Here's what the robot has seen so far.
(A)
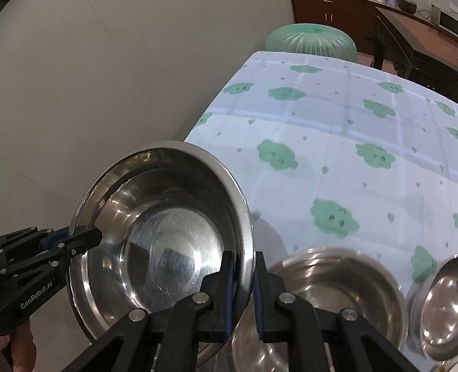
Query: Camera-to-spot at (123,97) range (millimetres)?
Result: Estimated at 482 mm.
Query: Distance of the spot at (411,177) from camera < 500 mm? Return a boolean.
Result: True
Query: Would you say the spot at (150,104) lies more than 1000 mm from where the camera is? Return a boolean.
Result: False
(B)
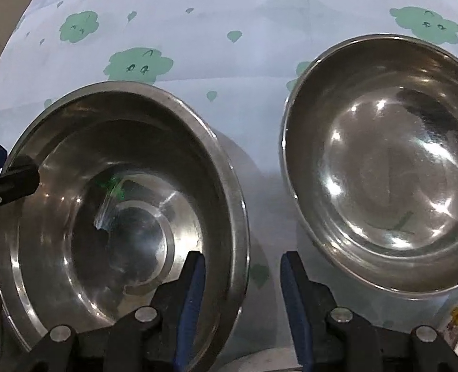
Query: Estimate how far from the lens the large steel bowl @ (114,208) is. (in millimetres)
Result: The depth is 179 mm.
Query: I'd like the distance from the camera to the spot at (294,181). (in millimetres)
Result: It's 117 mm away.
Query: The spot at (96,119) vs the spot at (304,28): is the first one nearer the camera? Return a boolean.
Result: True
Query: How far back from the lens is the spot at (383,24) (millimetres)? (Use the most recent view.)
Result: 180 mm, roughly.
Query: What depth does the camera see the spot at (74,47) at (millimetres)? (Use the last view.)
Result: Roughly 242 mm.
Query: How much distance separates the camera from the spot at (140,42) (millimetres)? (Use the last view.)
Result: I'd say 221 mm.
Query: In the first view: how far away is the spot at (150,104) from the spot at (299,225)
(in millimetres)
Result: 561 mm or so.
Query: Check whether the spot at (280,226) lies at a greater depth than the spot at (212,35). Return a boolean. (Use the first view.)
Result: False
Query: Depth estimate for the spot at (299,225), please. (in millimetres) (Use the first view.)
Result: I'd estimate 241 mm.
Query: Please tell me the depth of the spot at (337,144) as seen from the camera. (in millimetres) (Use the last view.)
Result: Roughly 135 mm.
